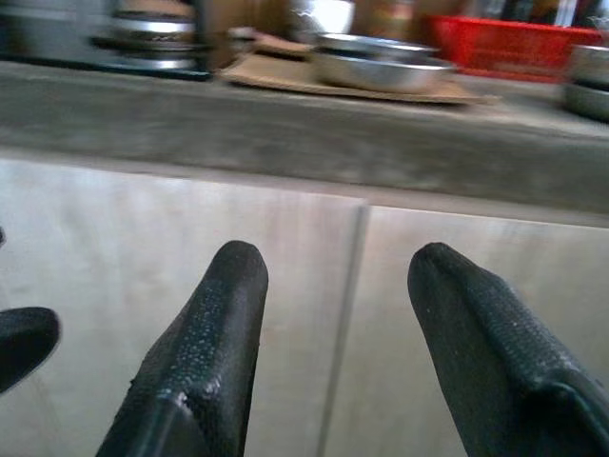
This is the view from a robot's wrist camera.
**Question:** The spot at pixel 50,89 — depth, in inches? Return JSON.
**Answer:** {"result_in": 14.5}

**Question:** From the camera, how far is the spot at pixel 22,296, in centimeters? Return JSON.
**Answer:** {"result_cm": 52.2}

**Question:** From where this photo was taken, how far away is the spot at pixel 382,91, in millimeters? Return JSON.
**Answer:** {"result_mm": 378}

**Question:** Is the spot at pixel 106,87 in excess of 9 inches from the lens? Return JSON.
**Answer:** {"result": true}

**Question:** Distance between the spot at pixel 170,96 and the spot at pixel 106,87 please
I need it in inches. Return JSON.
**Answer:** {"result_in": 2.4}

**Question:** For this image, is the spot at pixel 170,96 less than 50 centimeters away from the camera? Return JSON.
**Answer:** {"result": true}

